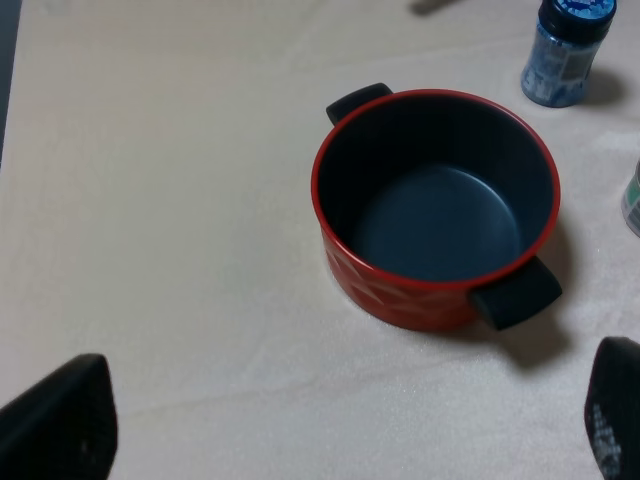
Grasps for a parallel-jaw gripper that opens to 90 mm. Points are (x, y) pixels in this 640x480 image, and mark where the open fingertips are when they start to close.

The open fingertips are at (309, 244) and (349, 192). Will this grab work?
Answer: No

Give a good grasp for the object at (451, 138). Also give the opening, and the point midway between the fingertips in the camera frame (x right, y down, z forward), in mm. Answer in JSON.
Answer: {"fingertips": [[454, 212], [566, 232]], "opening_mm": 66, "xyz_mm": [112, -13, 371]}

